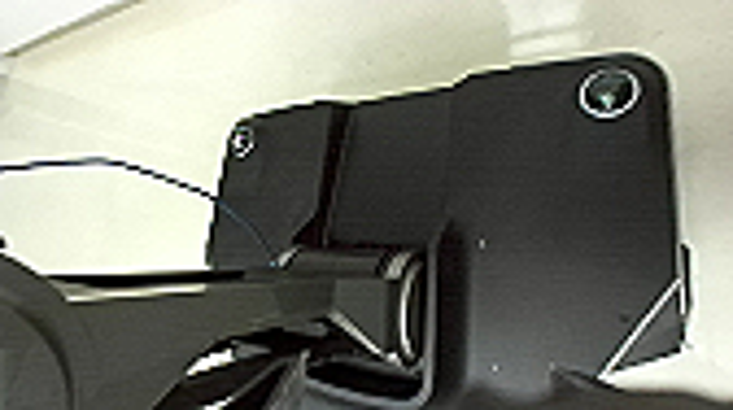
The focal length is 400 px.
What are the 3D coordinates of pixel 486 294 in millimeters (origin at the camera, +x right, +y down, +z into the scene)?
(133, 99, 434)

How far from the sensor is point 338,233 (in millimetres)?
589

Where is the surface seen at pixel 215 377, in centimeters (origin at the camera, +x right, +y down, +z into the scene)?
(-10.5, 12.1, 27.5)

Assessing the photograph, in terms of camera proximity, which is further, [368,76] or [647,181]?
[368,76]

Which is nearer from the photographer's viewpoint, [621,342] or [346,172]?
[621,342]

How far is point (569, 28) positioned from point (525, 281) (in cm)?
53.0

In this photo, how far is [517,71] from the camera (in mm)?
468

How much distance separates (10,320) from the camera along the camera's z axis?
0.455 ft

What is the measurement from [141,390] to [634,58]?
1.683 feet

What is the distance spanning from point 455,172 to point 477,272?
0.121 meters

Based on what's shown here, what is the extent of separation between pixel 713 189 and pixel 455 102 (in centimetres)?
42.7

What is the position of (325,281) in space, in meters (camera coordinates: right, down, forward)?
(-0.035, 0.066, 0.340)

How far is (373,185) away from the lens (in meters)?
0.583

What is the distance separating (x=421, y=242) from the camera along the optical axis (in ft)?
1.655

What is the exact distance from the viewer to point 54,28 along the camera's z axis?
4.206 ft

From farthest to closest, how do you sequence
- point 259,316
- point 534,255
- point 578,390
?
point 534,255 → point 259,316 → point 578,390

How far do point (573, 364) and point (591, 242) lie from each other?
0.407 ft

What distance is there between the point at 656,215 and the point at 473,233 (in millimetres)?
176

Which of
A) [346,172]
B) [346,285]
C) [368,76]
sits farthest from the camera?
[368,76]

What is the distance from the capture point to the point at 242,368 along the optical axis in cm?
30.5

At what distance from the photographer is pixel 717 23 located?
23.76 inches

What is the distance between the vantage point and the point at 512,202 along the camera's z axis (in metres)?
0.443

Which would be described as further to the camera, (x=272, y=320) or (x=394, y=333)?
(x=394, y=333)
